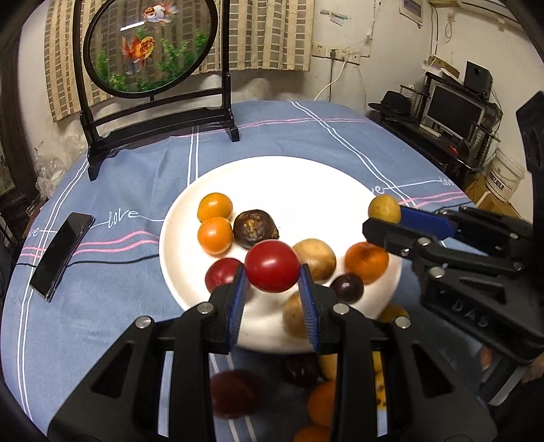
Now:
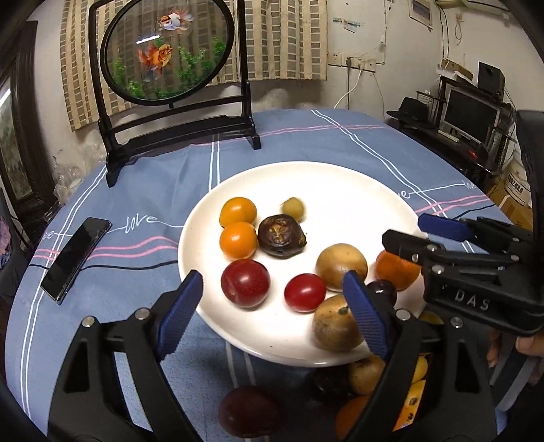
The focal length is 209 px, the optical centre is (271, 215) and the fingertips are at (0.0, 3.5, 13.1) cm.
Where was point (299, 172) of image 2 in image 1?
[274, 166]
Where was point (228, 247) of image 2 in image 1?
[206, 241]
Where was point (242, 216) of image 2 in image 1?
[219, 211]
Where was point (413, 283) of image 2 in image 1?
[381, 277]
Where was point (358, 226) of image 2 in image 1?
[330, 220]
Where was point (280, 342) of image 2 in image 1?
[254, 330]
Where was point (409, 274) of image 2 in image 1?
[376, 268]
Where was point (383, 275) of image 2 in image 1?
[351, 269]
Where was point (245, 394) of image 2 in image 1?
[224, 378]
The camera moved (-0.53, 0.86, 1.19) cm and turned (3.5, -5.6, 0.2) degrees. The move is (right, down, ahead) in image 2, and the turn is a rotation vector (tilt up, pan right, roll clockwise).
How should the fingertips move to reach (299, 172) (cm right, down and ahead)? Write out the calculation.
Match in image 1: (274, 166)
Lens distortion: small
Without the rotation = (274, 166) rotated by (-3.5, 5.6, -0.2) degrees = (294, 179)
Parallax in y = 179 − 172 = 7 px, too small to triangulate
Depth by eye ≈ 28.6 cm
Right of the camera ≈ 3.8 cm
Down from the camera ≈ -6.1 cm
Offset = (right, down, depth) − fingertips = (3.8, -6.1, 28.6) − (0.0, 3.5, 13.1) = (3.8, -9.6, 15.5) cm
Between the fingers? no
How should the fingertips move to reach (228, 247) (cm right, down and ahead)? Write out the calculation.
Match in image 1: (206, 241)
Lens distortion: small
Without the rotation = (206, 241) rotated by (-3.5, 5.6, -0.2) degrees = (227, 253)
Parallax in y = 253 − 247 = 6 px, too small to triangulate
Depth by eye ≈ 18.5 cm
Right of the camera = (x − centre x) × depth / focal length = (228 − 271) × 18.5 / 209 = -3.8 cm
Down from the camera = (y − centre y) × depth / focal length = (247 − 215) × 18.5 / 209 = 2.8 cm
Offset = (right, down, depth) − fingertips = (-3.8, 2.8, 18.5) − (0.0, 3.5, 13.1) = (-3.8, -0.7, 5.4) cm
Between the fingers? no
